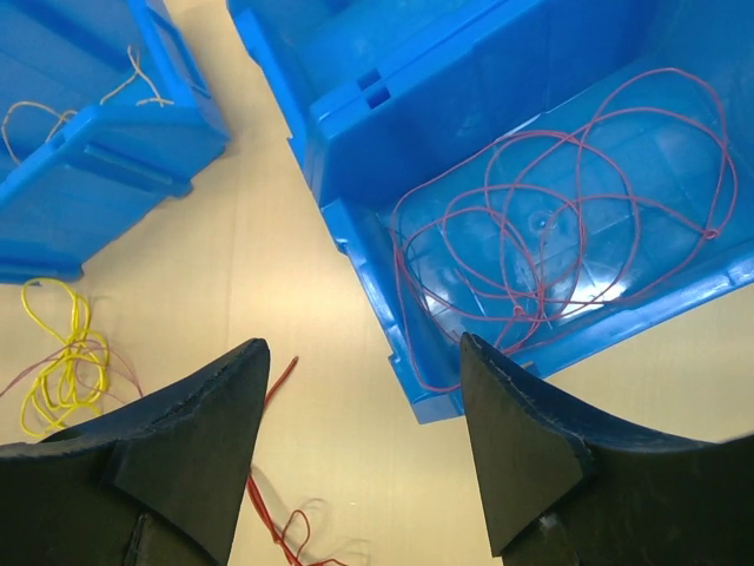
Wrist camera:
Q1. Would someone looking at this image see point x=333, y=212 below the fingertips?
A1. no

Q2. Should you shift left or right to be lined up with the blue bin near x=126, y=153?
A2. left

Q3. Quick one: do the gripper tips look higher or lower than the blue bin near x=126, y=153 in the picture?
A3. lower

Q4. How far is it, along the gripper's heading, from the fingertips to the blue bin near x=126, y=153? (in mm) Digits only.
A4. 187

